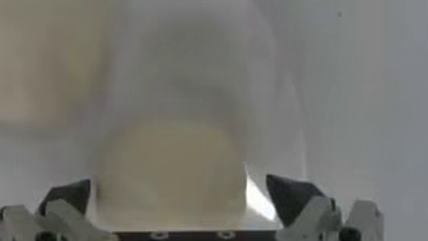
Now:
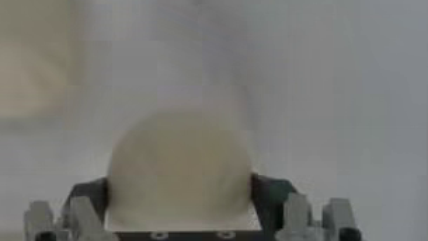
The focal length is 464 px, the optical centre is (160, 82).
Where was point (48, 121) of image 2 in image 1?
[67, 126]
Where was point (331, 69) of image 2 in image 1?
[393, 57]
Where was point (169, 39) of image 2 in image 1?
[212, 23]
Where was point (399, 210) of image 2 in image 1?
out of view
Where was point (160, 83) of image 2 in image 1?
[201, 76]
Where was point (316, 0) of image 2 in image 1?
out of view
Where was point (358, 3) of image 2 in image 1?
out of view
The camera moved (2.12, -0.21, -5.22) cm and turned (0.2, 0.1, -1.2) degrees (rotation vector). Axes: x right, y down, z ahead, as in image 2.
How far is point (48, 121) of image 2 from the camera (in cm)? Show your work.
Same point in image 1: (67, 126)
Lens distortion: small
With the camera's turn undone = (67, 126) rotated by (-0.2, -0.1, 1.2) degrees = (65, 126)
Shift in x = 65 - 48 = 17 px
Pixels from centre = 65 - 160 = -95 px
Depth = (focal length · move right - pixels from centre · move ahead) / shift = (464 · 2.12 - (-95) · (-5.22)) / 17 = (983.68 - 495.9) / 17 = 487.78 / 17 = 28.7 cm
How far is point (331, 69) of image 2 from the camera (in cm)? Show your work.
Same point in image 1: (393, 57)
Lens distortion: small
With the camera's turn undone = (393, 57) rotated by (-0.2, -0.1, 1.2) degrees = (392, 64)
Shift in x = 392 - 331 = 61 px
Pixels from centre = 392 - 160 = 232 px
Depth = (focal length · move right - pixels from centre · move ahead) / shift = (464 · 2.12 - 232 · (-5.22)) / 61 = (983.68 - (-1211.04)) / 61 = 2194.72 / 61 = 36.0 cm
